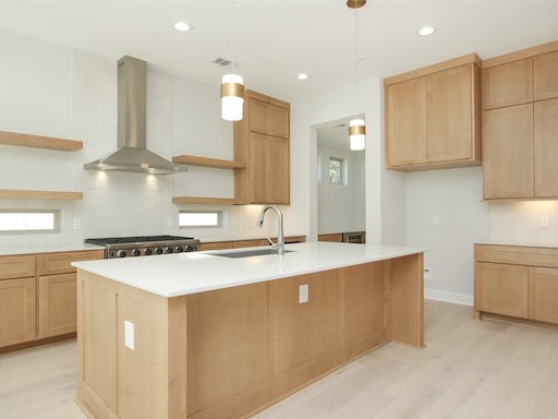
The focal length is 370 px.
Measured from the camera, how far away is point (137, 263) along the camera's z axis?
2155 mm

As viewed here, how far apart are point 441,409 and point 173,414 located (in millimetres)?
1575

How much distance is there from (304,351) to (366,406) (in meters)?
0.50

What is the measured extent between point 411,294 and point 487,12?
2455 mm

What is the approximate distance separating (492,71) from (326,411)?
391cm

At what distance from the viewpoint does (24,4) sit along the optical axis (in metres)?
2.94

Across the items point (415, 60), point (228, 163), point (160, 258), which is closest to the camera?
point (160, 258)

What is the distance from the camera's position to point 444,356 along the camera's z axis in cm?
300

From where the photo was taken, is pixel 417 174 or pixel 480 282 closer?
pixel 480 282

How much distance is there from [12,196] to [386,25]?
3660 mm

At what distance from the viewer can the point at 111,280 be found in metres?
1.88

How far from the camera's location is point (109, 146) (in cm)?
404

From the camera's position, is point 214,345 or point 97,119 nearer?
point 214,345

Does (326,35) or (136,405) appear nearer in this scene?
(136,405)

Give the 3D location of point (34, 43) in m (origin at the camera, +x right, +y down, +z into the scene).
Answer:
(-2.37, -1.61, 3.53)

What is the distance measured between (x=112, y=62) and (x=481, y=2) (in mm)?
3617

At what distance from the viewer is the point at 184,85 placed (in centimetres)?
470

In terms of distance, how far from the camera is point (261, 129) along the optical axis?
532 cm

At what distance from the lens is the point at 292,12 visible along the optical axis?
309 cm

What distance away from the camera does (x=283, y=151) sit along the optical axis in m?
5.64

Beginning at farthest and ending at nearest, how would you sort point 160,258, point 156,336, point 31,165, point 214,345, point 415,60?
point 415,60
point 31,165
point 160,258
point 214,345
point 156,336

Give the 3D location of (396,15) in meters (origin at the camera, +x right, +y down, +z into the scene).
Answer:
(0.99, -1.64, 3.15)

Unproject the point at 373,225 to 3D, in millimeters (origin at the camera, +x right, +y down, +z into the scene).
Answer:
(1188, 200, 4679)
